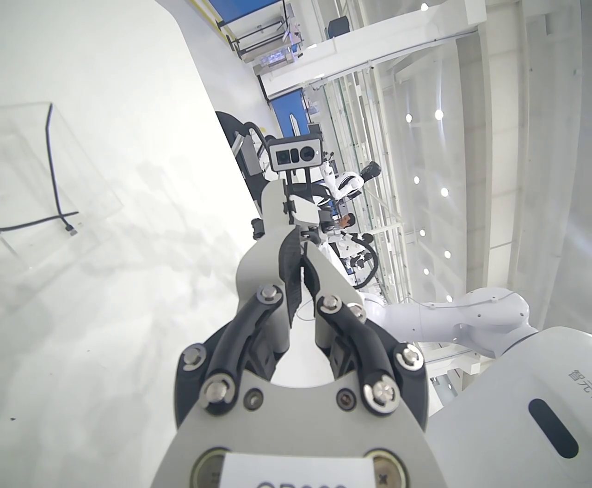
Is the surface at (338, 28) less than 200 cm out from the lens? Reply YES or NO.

NO.

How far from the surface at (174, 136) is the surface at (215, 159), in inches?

5.4 in.

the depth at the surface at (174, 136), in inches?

14.4 in.

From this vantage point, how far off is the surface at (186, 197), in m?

0.354 m.

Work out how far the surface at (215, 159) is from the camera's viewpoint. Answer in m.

0.502 m.

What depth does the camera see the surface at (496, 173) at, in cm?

321.4 cm.

